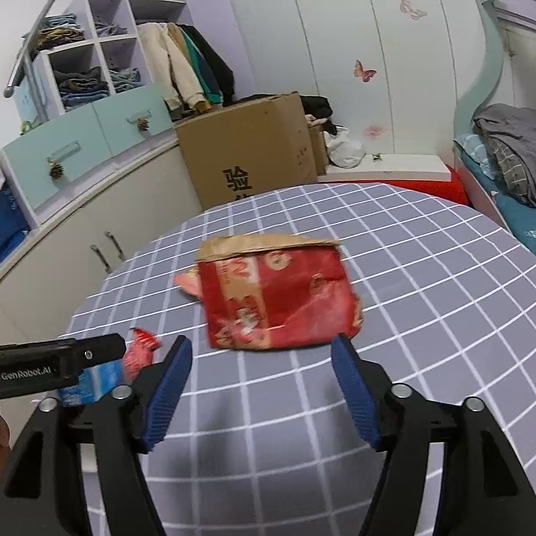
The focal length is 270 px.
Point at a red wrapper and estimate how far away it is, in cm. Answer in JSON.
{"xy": [271, 291], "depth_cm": 18.8}
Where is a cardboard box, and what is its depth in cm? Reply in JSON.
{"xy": [317, 131], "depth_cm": 114.1}
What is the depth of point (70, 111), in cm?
63.3
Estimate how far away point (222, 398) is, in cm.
17.0
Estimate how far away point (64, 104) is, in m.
0.603
